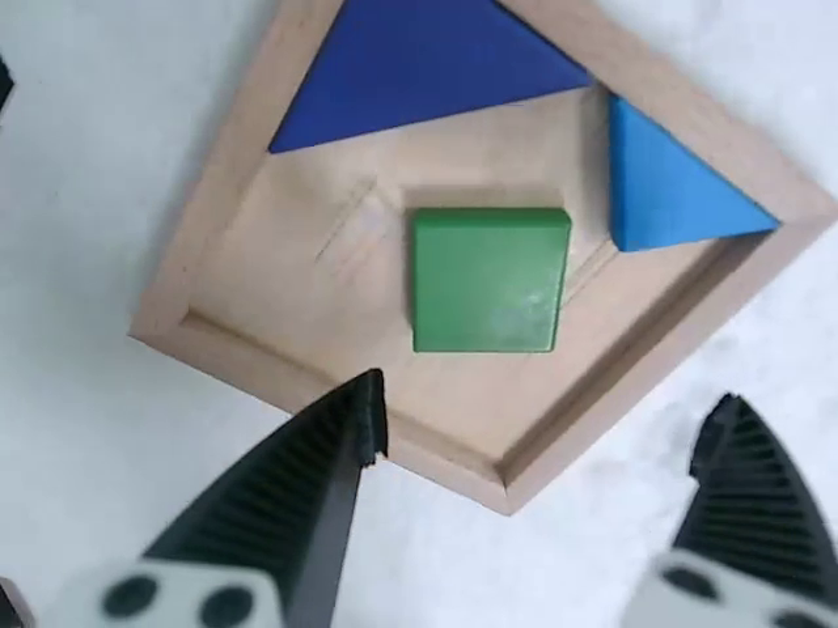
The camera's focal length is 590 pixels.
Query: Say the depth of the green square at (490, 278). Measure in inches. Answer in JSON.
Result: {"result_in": 5.6}
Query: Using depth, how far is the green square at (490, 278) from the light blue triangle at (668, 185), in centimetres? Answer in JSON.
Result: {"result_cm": 4.4}
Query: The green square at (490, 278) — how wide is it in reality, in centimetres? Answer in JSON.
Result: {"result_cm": 3.7}
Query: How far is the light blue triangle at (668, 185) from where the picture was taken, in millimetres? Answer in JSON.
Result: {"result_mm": 129}
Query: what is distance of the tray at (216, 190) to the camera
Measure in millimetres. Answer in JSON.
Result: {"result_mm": 136}
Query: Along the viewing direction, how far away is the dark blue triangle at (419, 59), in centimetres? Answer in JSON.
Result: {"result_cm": 11.9}
